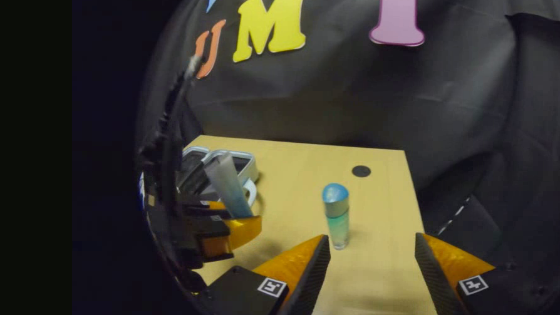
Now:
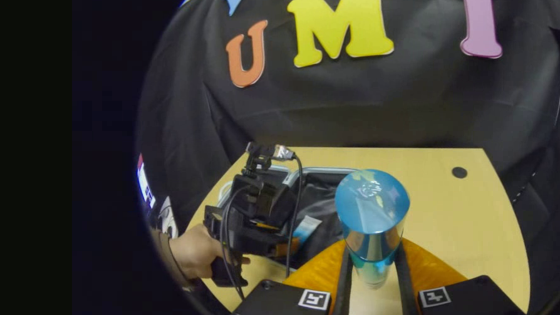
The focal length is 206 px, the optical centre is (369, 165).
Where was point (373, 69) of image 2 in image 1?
[287, 63]
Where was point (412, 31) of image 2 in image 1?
[324, 25]
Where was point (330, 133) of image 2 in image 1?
[253, 126]
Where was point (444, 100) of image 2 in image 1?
[356, 94]
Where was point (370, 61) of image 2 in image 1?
[286, 56]
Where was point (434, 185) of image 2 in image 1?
[325, 180]
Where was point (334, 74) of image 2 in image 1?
[258, 68]
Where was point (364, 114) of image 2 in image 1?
[280, 108]
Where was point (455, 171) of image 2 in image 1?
[357, 169]
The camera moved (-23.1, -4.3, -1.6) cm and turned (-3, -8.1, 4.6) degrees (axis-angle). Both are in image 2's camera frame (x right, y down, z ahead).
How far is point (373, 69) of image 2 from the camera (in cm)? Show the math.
Match in image 1: (287, 63)
Lens distortion: too large to triangulate
Depth ≈ 61.9 cm
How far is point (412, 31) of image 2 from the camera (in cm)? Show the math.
Match in image 1: (324, 25)
Lens distortion: too large to triangulate
Depth ≈ 51.0 cm
